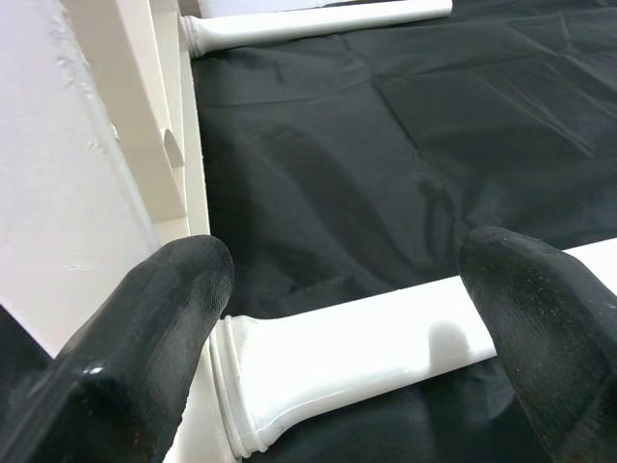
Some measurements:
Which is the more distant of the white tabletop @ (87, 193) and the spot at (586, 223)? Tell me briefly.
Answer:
Farther: the spot at (586, 223)
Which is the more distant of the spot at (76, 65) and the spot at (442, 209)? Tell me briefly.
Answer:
Farther: the spot at (442, 209)
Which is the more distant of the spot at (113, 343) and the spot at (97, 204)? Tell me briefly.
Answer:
Farther: the spot at (97, 204)
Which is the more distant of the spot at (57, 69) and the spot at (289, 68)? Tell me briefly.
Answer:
Farther: the spot at (289, 68)
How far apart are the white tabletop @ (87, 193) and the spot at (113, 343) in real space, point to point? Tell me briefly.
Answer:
37 mm or so.
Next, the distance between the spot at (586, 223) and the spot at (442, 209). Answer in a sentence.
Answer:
It comes to 73 mm.
